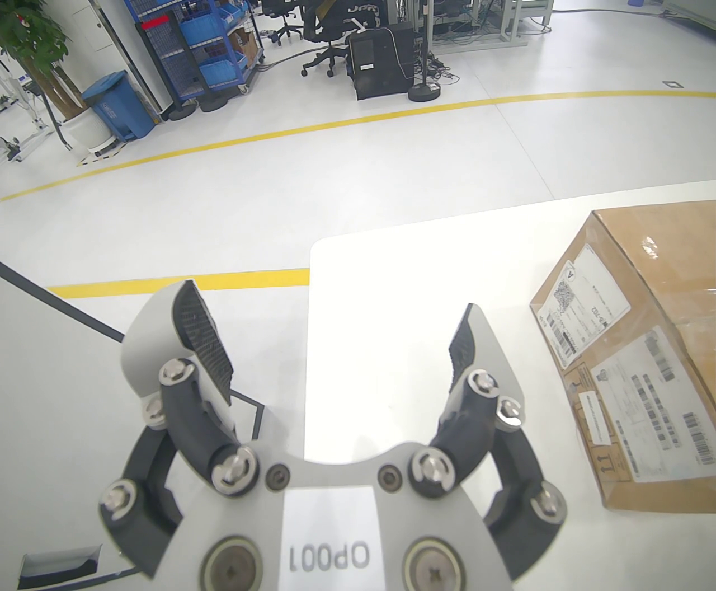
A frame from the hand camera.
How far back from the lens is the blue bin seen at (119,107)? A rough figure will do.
229 centimetres

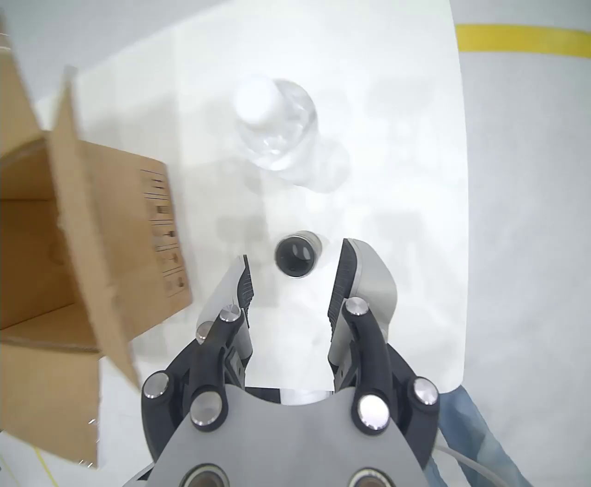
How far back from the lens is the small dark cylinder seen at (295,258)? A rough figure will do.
25 centimetres

